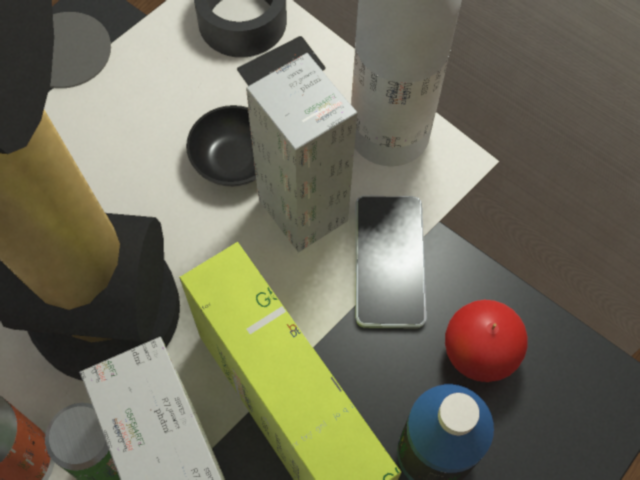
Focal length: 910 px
Prompt: What's the depth of the can seen at (x=80, y=444) in this frame?
Response: 70.7 centimetres.

Prompt: Find the distance between the phone seen at (x=389, y=262) and the camera.
Response: 91.0 centimetres.

Prompt: From the camera, how far is the box seen at (x=302, y=150)?
Response: 74.3 centimetres.

Prompt: What's the straight distance from the can seen at (x=80, y=444) over to the phone seen at (x=389, y=262)?
Response: 35.3 centimetres.

Prompt: Can you measure the box seen at (x=302, y=150) to the coaster seen at (x=78, y=49)?
Response: 40.1 centimetres.

